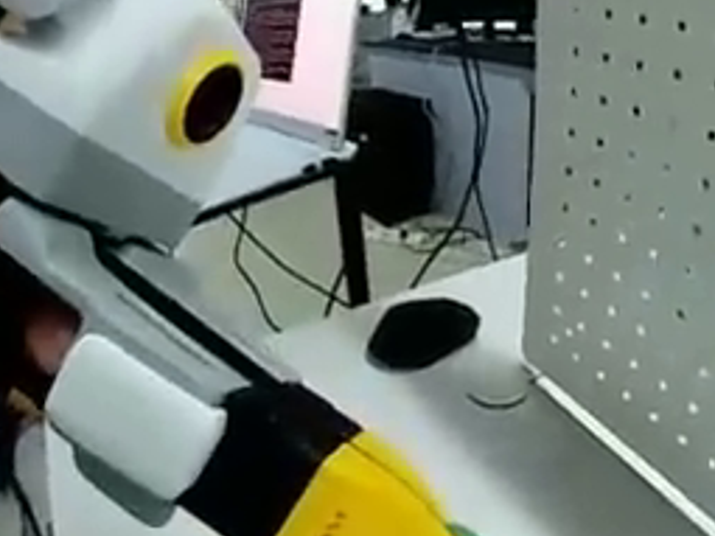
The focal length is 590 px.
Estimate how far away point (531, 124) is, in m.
2.118
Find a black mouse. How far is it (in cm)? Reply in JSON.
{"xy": [424, 332], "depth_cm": 51.1}
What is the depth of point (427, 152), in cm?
242.6
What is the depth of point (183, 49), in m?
0.114
